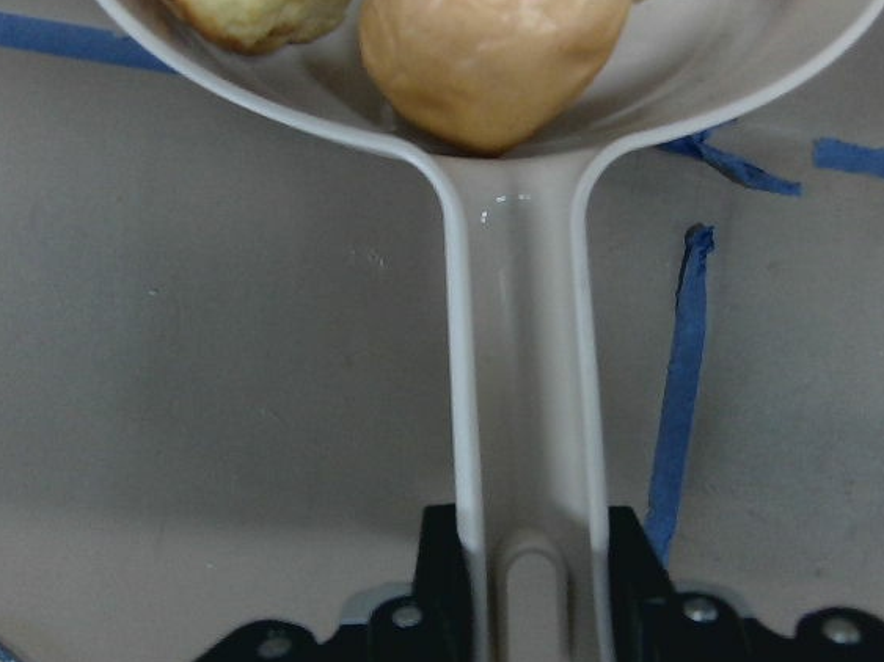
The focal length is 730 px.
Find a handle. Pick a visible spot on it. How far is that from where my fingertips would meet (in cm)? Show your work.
Where the fingertips would meet: pixel (528, 557), depth ≈ 16.0 cm
Handle: pixel (528, 449), depth ≈ 14.4 cm
Forward = object depth − fingertip depth = 14.4 − 16.0 = -1.6 cm
Right of the fingertips ≈ -0.1 cm
Down from the fingertips ≈ -2.7 cm
Total distance = √(forward² + right² + down²) = √((-1.6)² + (-0.1)² + (-2.7)²) = 3.1 cm
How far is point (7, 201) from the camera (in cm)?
21.3
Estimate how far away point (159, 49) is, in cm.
16.2
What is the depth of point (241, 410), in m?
0.218
